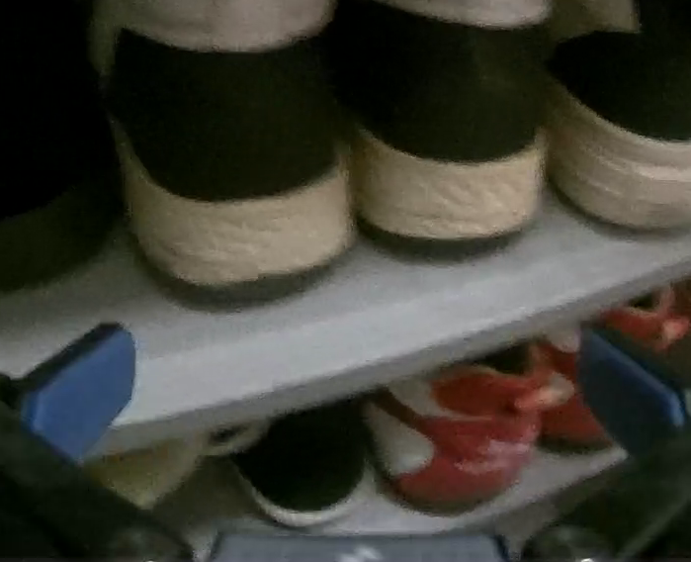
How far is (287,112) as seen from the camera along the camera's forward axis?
213 mm

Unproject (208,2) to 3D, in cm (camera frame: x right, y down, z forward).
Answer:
(-3.8, -7.4, 18.5)

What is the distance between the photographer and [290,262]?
9.41 inches

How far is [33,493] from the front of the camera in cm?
7.2

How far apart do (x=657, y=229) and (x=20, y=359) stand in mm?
254

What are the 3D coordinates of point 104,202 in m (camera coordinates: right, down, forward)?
(-0.089, -0.027, 0.258)

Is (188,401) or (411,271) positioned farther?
(411,271)

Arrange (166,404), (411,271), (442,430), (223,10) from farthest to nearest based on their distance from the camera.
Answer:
(442,430) > (411,271) > (166,404) > (223,10)

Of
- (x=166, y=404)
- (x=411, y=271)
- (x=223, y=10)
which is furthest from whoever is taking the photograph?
(x=411, y=271)

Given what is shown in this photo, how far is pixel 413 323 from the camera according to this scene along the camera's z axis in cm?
25.3

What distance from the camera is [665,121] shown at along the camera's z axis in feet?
0.840

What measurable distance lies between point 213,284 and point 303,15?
3.68 inches

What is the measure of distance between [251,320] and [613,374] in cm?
14.4

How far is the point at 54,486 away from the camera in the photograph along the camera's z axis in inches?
2.90

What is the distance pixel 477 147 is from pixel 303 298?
79 millimetres

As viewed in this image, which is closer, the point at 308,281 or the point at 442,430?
the point at 308,281

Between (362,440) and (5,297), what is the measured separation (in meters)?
0.200

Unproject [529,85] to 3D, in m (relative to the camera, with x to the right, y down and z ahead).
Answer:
(0.063, -0.066, 0.238)

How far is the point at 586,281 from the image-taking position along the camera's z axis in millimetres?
272

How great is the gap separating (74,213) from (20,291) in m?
0.035

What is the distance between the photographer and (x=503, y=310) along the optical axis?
10.21 inches

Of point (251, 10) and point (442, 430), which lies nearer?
point (251, 10)

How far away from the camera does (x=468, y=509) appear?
38.5cm
